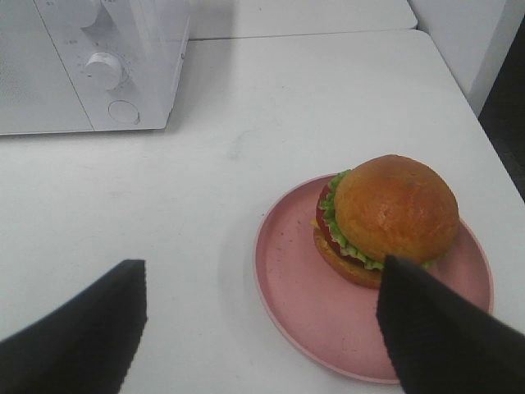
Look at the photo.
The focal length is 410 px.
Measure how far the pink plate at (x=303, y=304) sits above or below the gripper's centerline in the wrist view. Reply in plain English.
Relative to where the jaws point in the wrist view, the pink plate at (x=303, y=304) is 16.5 cm down.
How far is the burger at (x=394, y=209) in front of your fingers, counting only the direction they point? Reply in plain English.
The gripper's remaining advance to be level with the burger at (x=394, y=209) is 18.9 cm.
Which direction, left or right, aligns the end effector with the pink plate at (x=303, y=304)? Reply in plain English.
Aligning the TCP with the pink plate at (x=303, y=304) requires a shift to the right.
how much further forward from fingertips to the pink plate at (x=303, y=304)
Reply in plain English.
The remaining forward travel before the fingers are even with the pink plate at (x=303, y=304) is 20.5 cm.
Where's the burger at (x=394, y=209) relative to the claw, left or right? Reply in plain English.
Horizontally, the burger at (x=394, y=209) is offset from the gripper to the right.
